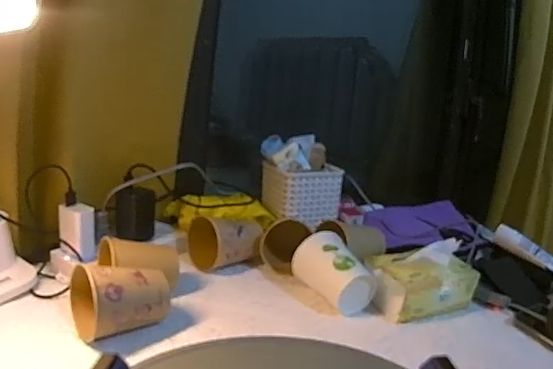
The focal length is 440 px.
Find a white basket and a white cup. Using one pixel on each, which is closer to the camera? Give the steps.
White basket: at (307, 198), depth ≈ 63.0 cm
White cup: at (323, 265), depth ≈ 47.8 cm
Comparison: 47.8 < 63.0
Closer to the camera: white cup
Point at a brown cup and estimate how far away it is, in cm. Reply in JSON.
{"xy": [114, 300], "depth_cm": 36.2}
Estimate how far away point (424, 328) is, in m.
0.460
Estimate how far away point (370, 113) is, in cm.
102.0
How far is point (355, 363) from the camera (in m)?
0.385
